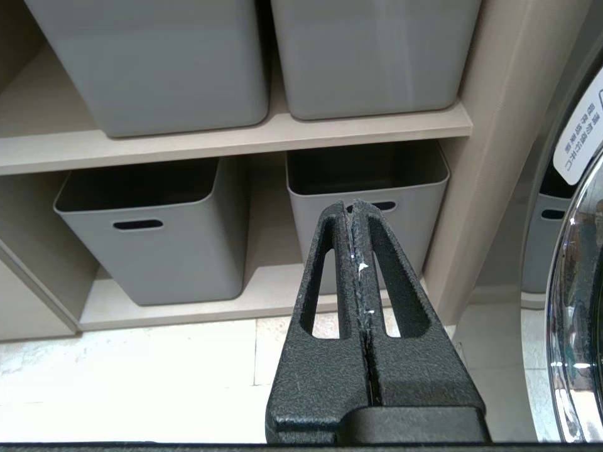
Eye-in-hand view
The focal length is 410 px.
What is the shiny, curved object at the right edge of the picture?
It looks like part of a round appliance door with a glossy, reflective rim, possibly a washing machine.

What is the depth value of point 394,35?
approx. 462 mm

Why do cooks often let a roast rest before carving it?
Resting helps the meat hold on to its juices when it is cut.

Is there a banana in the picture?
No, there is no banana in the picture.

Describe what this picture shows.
A black gripper points toward pale wooden shelves holding grey plastic bins, with a light tiled floor below and a shiny rounded appliance on the right.

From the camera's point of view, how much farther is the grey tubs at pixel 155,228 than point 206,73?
approx. 174 mm

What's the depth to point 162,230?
approx. 666 mm

